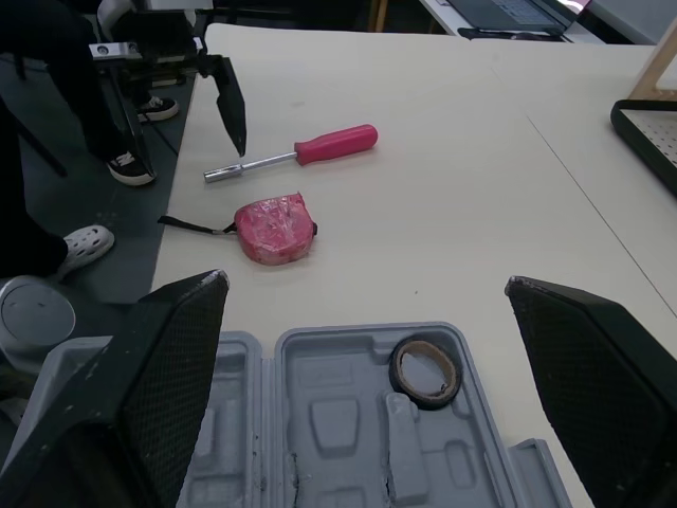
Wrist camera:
(1) Trimming the picture strip by strip from its bottom, does the red-handled screwdriver at (x=353, y=140) survive longer than the tape roll at (x=419, y=346)?
Solution: yes
(2) With only the camera's flash lighting them and equally reflective surfaces, which should I tell someone will look dimmer, the tape roll at (x=419, y=346) or the red-handled screwdriver at (x=353, y=140)?
Solution: the red-handled screwdriver
